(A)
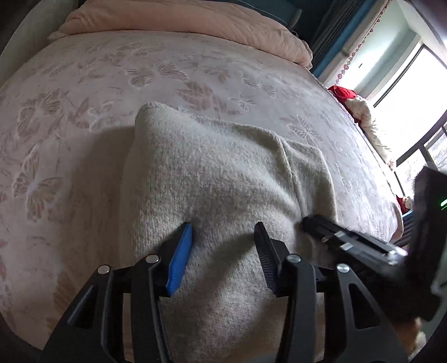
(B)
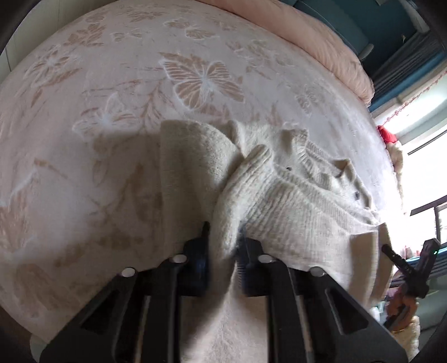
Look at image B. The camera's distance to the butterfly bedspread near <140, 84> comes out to 170 mm.
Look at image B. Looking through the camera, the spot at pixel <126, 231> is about 118 mm away.
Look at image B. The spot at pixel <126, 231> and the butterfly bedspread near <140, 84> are 171 mm apart.
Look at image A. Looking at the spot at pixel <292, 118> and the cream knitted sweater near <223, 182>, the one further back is the spot at pixel <292, 118>.
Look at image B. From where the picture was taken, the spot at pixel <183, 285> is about 67 mm away.
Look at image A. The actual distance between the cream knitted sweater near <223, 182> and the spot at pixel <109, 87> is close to 283 mm.
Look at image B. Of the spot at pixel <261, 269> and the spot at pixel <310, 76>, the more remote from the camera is the spot at pixel <310, 76>.
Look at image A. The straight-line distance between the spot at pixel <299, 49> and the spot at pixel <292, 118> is 1210 mm.
